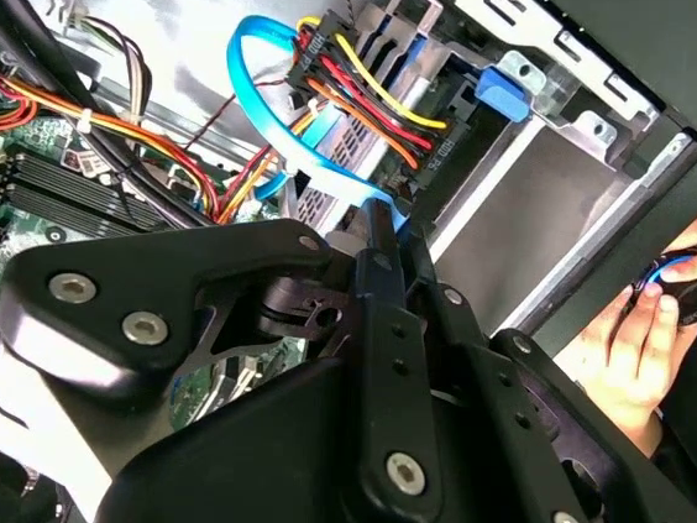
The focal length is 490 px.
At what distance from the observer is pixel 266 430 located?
0.069 meters

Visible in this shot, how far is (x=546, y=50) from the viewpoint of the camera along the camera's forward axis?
13.4 cm

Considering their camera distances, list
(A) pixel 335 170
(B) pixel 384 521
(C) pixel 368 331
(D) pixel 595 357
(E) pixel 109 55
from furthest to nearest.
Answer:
(D) pixel 595 357 > (E) pixel 109 55 > (A) pixel 335 170 > (C) pixel 368 331 > (B) pixel 384 521

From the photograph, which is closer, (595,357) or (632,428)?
(595,357)

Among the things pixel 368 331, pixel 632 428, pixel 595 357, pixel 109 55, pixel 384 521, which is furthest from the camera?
pixel 632 428

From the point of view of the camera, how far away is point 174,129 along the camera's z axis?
0.970 feet

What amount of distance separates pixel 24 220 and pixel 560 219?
0.992ft

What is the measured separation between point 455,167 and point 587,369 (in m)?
0.341

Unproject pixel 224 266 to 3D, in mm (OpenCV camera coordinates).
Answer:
(-23, 1, 91)

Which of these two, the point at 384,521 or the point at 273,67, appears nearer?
the point at 384,521

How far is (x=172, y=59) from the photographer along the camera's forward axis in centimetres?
27.6

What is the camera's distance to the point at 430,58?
0.164 metres

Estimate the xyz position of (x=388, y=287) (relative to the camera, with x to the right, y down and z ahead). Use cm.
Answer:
(0.9, 0.6, 11.2)

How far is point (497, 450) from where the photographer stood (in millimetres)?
78

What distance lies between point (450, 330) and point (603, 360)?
0.363 meters

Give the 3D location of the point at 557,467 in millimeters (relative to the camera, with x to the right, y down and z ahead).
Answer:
(33, 33, 77)

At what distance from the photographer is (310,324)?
0.113 metres

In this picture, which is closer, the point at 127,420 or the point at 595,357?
the point at 127,420

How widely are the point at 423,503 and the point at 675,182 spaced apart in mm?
151

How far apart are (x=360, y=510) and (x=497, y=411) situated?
0.111ft

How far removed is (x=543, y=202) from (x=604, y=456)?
0.155 meters

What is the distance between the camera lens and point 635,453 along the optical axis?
0.312ft

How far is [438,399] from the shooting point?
0.094m
